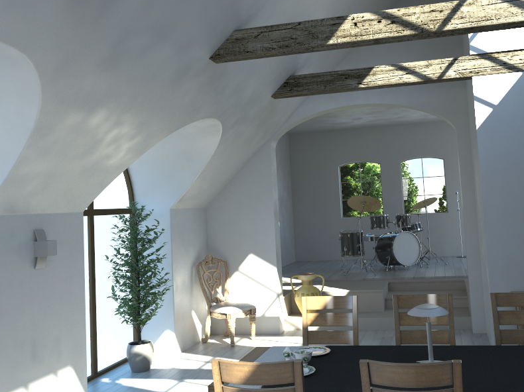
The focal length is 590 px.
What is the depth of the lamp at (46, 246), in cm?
493.6
